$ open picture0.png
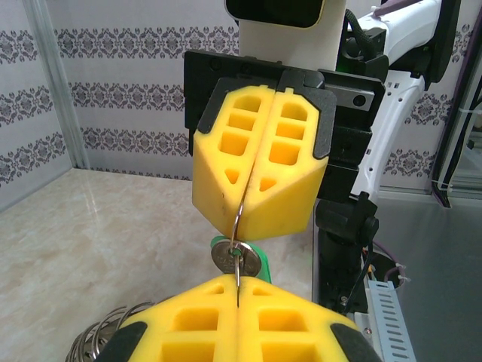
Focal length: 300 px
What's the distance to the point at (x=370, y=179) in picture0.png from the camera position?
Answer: ~42.7 cm
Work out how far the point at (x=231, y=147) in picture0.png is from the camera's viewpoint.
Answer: ~11.5 cm
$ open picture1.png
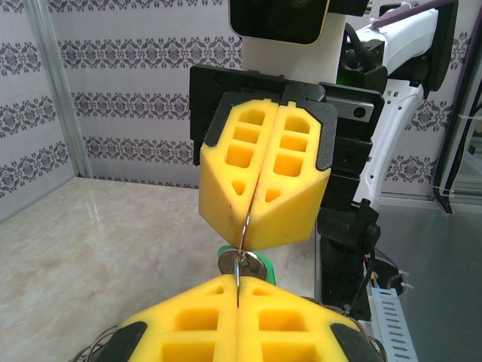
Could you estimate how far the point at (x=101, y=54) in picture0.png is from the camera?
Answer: ~77.4 cm
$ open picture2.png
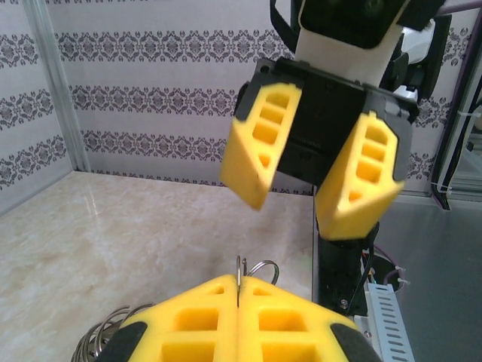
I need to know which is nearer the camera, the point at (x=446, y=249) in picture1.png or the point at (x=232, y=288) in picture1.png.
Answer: The point at (x=232, y=288) in picture1.png
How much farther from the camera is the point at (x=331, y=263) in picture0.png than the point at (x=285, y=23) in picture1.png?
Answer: 35.1 cm
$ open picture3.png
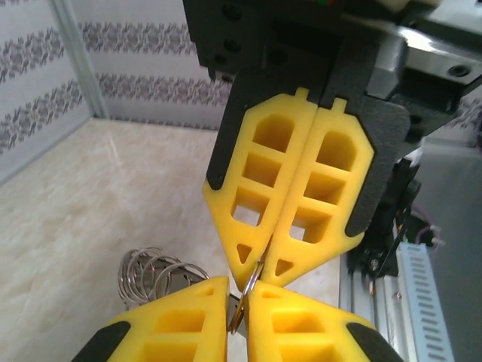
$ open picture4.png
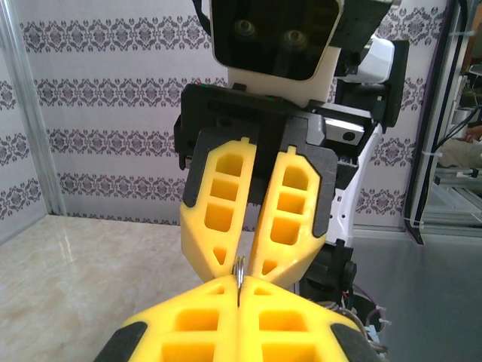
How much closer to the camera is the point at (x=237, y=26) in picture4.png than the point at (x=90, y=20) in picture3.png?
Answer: 64.1 cm
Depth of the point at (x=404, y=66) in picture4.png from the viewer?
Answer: ~41.4 cm
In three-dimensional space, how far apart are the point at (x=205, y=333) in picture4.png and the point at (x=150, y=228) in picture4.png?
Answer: ~76.1 cm
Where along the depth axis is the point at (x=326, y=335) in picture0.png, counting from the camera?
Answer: ~6.0 cm
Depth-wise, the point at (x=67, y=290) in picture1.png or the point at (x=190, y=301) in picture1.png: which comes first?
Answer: The point at (x=190, y=301) in picture1.png
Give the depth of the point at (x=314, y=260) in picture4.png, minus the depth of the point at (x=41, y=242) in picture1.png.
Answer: -17.2 cm
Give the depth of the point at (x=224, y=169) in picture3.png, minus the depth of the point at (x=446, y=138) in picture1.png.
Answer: -56.8 cm
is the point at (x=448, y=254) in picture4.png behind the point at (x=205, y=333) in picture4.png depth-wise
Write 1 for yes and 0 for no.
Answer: 1
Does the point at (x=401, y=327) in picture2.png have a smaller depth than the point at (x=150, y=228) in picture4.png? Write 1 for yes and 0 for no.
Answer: 1
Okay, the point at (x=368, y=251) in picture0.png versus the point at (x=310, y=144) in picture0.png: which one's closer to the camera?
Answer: The point at (x=310, y=144) in picture0.png
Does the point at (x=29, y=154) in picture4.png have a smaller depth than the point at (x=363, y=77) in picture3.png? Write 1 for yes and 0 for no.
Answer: 0
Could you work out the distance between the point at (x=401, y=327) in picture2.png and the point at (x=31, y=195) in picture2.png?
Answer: ~87.3 cm
